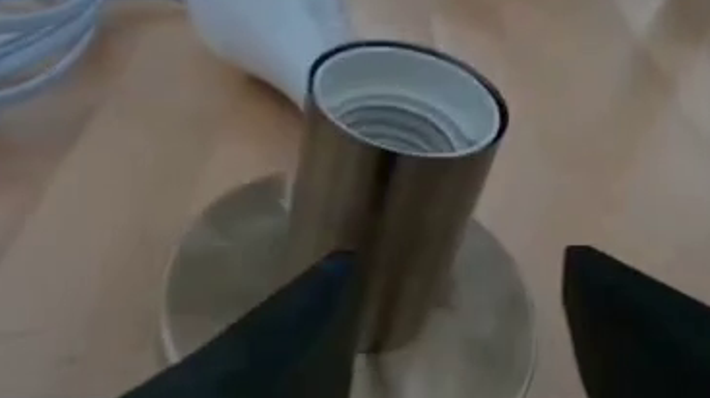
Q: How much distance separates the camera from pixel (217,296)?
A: 16.6 cm.
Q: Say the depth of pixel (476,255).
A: 18.9 cm, roughly.
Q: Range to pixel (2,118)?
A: I'd estimate 21.6 cm.
